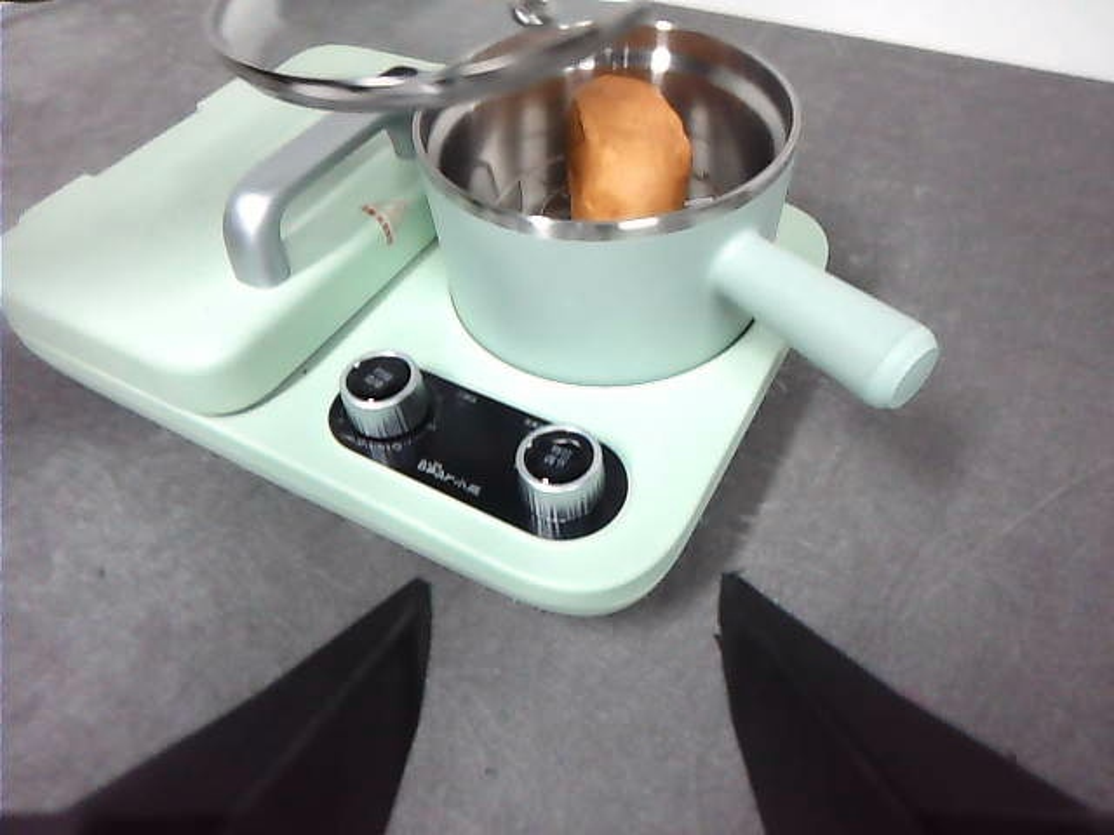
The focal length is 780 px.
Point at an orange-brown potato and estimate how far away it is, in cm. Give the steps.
Position in the image: (629, 148)
Opposite edges: (568, 147), (690, 147)
Span in pixels = 690 - 568 = 122 px
Actual span: about 5.1 cm
Distance from the camera = focal length * actual span / span in pixels = 780 * 5.1 / 122 = 32.6 cm
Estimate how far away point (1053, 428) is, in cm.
38.2
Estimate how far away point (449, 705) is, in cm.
30.8
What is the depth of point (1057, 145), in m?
0.535
